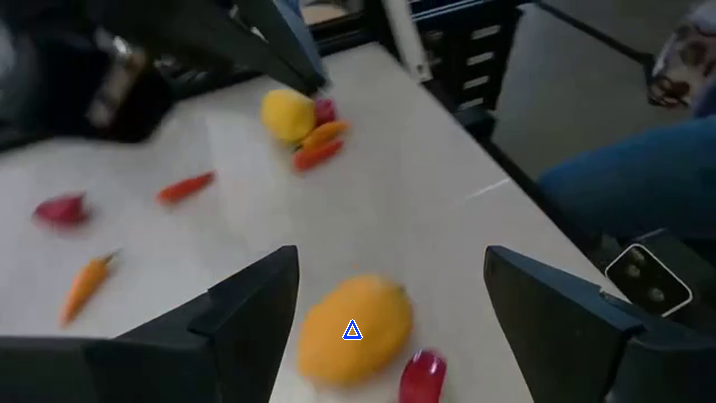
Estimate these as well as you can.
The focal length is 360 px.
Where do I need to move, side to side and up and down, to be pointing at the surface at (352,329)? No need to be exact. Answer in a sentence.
Correction is 2 cm to the left and 8 cm down.
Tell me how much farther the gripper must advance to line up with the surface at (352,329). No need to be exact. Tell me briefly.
Close to 8 cm.
